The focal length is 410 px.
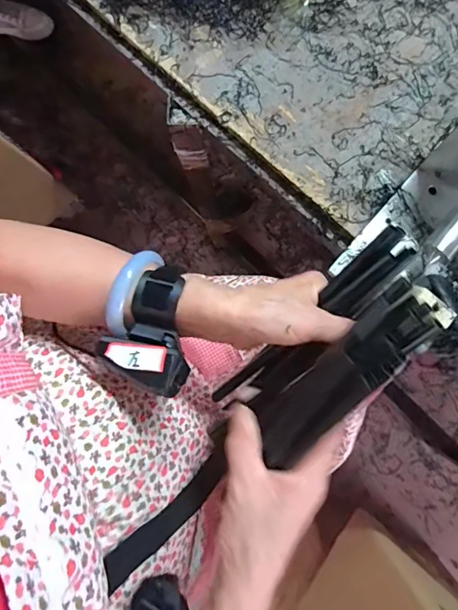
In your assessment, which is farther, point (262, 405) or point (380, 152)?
point (380, 152)

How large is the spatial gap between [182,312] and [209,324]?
2.2 centimetres

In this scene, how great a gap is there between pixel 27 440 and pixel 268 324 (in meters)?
0.156

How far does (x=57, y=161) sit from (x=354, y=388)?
1.222 meters

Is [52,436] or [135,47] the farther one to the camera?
[135,47]

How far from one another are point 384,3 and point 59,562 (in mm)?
571

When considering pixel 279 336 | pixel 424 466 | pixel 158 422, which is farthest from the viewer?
pixel 424 466

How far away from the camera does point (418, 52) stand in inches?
15.98

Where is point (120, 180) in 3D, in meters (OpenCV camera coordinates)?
(-0.313, -0.376, 1.189)

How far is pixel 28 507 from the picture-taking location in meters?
0.238

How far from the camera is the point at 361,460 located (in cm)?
112.6

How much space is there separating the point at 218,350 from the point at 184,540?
0.160 meters

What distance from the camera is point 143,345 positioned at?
12.83 inches

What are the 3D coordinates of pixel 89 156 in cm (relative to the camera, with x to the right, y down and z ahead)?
(-41.4, -45.7, 121.1)

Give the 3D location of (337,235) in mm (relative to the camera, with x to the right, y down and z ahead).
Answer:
(113, -75, 408)

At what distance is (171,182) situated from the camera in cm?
117.1

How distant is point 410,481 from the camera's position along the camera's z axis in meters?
1.117

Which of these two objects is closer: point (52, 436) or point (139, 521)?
point (52, 436)

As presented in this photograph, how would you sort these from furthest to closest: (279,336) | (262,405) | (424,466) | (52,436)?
(424,466) > (262,405) > (279,336) > (52,436)

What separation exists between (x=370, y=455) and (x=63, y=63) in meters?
1.442

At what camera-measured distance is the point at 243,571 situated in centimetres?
30.2

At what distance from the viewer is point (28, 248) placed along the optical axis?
0.324 metres

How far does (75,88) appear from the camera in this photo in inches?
49.65
